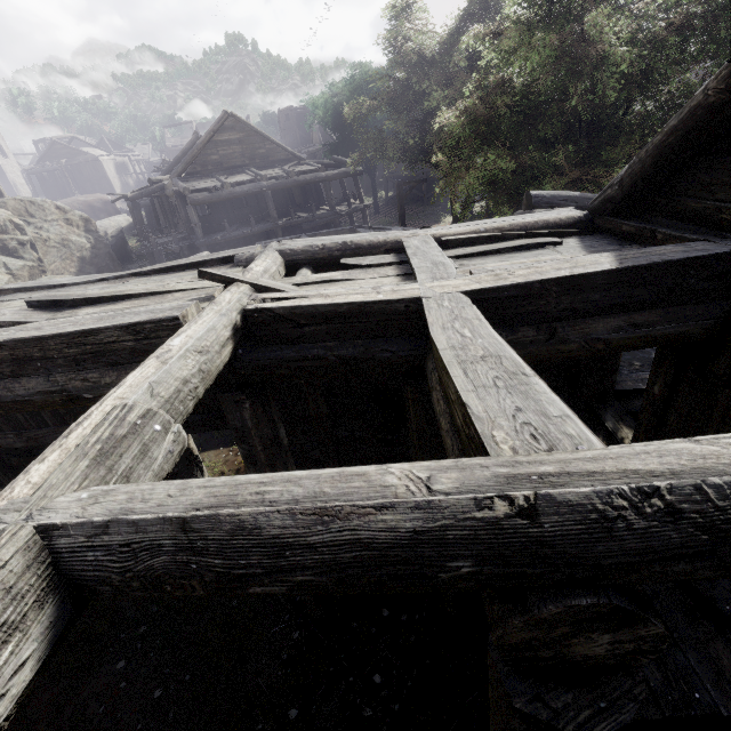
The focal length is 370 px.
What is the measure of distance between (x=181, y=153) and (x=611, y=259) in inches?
1341

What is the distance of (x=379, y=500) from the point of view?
1.15 m

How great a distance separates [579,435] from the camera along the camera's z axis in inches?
51.8

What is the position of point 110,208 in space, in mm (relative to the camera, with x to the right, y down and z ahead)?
(-30513, -18772, 43688)

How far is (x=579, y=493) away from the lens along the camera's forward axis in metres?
1.06

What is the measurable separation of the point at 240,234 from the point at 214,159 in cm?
507

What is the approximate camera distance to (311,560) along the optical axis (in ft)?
3.76

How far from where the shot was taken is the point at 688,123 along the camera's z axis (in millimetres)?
3131

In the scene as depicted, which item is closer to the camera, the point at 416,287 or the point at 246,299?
the point at 416,287

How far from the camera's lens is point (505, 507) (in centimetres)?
109

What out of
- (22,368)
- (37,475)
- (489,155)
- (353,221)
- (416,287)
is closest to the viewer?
(37,475)

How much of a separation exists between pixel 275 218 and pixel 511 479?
2416 centimetres

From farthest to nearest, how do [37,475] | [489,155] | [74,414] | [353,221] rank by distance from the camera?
[353,221] > [489,155] > [74,414] > [37,475]

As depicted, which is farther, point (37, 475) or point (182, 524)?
point (37, 475)

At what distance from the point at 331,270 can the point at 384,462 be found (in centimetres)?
427

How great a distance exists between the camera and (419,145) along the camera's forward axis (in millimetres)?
19875

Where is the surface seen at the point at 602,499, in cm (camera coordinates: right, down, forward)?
(68, 39, 105)

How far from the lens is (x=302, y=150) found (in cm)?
4744

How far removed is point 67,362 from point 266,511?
3.43m

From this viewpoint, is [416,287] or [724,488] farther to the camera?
[416,287]

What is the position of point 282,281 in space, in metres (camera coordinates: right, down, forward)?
(-1.01, -1.02, 4.46)

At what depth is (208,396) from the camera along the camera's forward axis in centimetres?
697

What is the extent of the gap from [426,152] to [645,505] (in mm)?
23124
